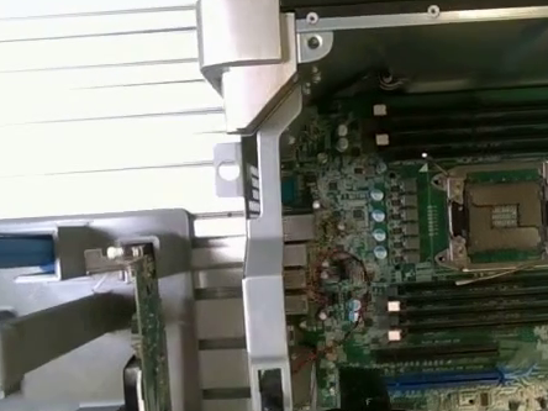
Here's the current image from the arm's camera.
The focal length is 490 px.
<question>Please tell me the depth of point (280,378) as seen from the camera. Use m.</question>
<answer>0.200 metres</answer>
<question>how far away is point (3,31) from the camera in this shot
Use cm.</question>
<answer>40.2 centimetres</answer>
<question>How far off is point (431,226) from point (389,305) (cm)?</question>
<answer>6.6 centimetres</answer>
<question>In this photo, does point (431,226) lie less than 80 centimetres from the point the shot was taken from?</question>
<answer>yep</answer>
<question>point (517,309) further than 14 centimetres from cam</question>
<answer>yep</answer>
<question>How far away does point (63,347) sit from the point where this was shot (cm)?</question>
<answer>30.4 centimetres</answer>
